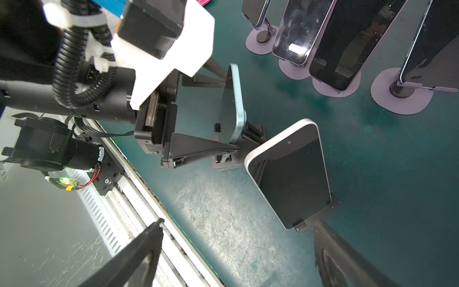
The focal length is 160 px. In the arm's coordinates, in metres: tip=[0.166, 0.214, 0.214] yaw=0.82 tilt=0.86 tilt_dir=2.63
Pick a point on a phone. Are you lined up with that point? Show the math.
Phone: pixel (284, 164)
Going straight down, the gripper lands at: (267, 212)
Offset right in the picture ≈ 0.033 m
Offset up in the picture ≈ 0.046 m
Picture right, in the arm's axes = (cos(yaw), sin(yaw)) = (cos(0.82), sin(0.82)) = (0.682, 0.731)
Picture up, in the arm's axes = (-sin(yaw), cos(yaw)) = (-0.731, 0.682)
Move = offset right × picture right + offset up × picture up = 0.033 × (0.682, 0.731) + 0.046 × (-0.731, 0.682) = (-0.011, 0.055) m
New position = tip + move = (0.166, 0.214) + (-0.011, 0.055) = (0.155, 0.269) m
Length of the move = √((-0.011)² + 0.055²) = 0.056 m
Lined up (within 0.02 m)? 0.056 ≥ 0.02, so no
